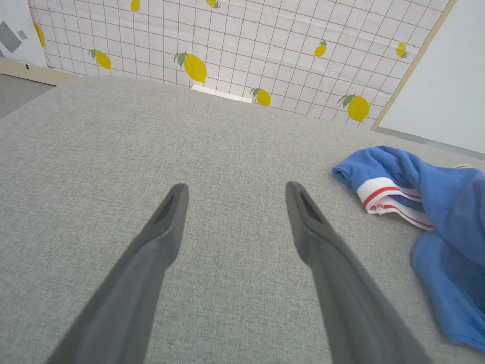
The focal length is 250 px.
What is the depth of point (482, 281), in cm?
16.9
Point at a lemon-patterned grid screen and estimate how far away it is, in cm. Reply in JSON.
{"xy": [228, 50], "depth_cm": 79.8}
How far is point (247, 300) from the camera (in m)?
0.161
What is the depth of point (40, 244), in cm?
16.5
